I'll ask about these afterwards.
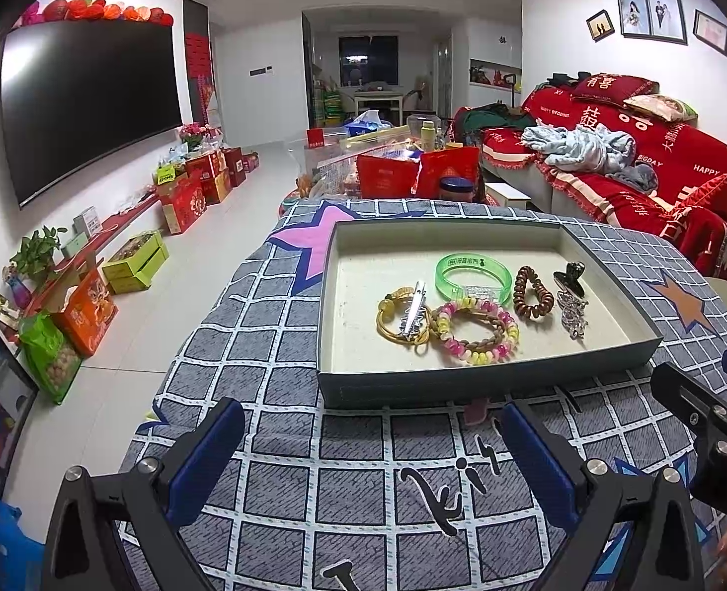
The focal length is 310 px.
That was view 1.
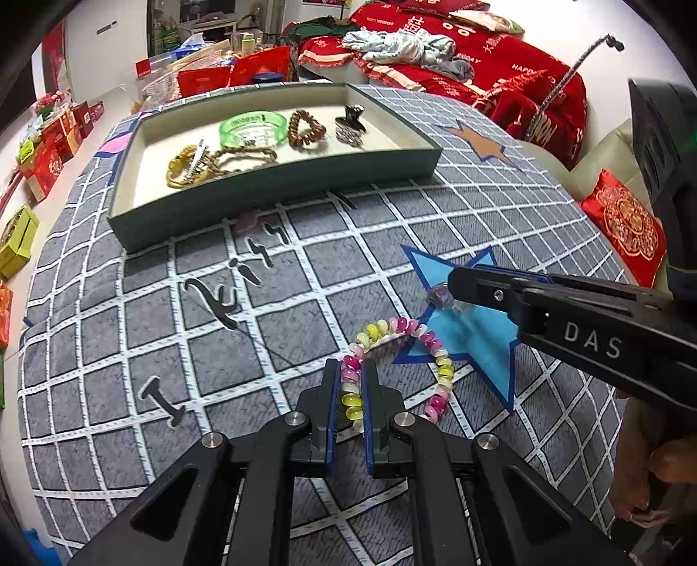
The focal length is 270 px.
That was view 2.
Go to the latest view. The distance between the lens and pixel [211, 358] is 5 inches.
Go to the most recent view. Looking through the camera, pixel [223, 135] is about 8 inches away.
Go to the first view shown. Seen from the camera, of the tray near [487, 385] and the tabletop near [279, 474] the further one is the tray.
